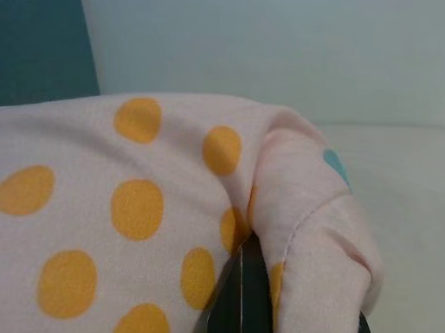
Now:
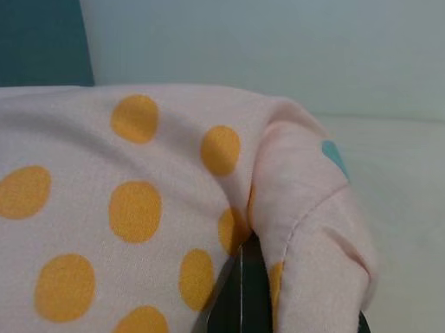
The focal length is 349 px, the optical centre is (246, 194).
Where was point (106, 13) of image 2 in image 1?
[102, 16]
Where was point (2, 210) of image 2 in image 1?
moved
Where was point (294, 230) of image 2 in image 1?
moved
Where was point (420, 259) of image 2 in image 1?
[414, 258]
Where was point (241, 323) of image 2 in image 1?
on the gripper
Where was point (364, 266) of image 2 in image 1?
on the gripper
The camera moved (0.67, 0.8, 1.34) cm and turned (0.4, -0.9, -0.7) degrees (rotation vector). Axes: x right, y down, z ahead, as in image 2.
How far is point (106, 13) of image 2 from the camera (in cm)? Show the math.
Match in image 1: (102, 16)
Lens distortion: small
Corrected for the turn = (102, 16) rotated by (-0.4, 0.9, 0.7) degrees = (111, 18)
Parallax in x = 111 - 106 = 5 px, too small to triangulate
Estimated depth ~ 81.2 cm
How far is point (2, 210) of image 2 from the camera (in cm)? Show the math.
Match in image 1: it moved, so can't triangulate
Estimated depth ~ 7.1 cm
